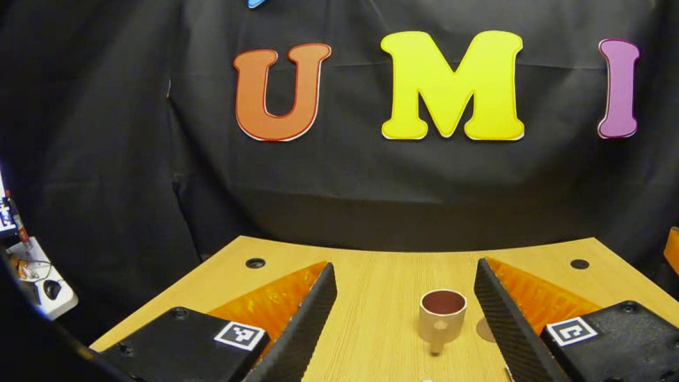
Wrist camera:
Less than 0.3 m from the camera: is that where point (534,67) is? Answer: No.
Tell me how far it is between point (250,55) and point (597,53). Answer: Approximately 0.910 m.
How far is point (595,276) located from point (583,46)? Answer: Approximately 0.633 m.
Given point (250,55) and point (583,46), return the one farther from the camera. Answer: Point (250,55).
What's the camera's distance to point (412,277)? Answer: Approximately 0.606 m.
